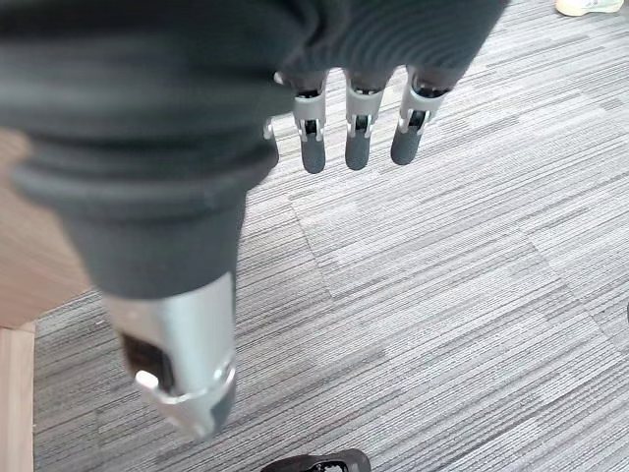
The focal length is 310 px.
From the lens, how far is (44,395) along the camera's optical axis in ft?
1.76

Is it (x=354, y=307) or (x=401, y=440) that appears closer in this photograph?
(x=401, y=440)

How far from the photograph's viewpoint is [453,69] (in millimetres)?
91

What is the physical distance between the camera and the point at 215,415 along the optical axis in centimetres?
9.2

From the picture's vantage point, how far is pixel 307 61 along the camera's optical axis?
0.07 m

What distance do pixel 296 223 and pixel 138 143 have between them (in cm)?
60.8

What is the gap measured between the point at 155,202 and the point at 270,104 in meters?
0.03

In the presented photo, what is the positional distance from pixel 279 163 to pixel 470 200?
0.42m

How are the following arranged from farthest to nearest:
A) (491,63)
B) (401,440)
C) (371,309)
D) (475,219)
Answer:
(491,63) > (475,219) > (371,309) > (401,440)

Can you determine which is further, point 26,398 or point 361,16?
point 26,398

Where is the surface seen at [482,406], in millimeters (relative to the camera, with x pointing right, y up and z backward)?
(290, -247, -500)

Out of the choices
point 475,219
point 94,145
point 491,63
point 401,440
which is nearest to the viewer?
point 94,145

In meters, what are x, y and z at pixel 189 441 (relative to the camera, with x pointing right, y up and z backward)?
(-0.179, -0.304, -0.502)

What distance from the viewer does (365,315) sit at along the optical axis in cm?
57.0

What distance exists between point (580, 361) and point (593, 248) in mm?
228

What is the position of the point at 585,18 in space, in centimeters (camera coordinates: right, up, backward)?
(84.2, 69.2, -89.4)

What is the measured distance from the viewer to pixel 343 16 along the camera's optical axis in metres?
0.06

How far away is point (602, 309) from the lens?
0.55 m

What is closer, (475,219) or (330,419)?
(330,419)

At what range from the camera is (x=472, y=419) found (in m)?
0.49

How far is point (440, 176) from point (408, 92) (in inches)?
24.67

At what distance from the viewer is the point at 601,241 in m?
0.60

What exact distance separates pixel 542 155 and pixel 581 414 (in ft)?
1.73
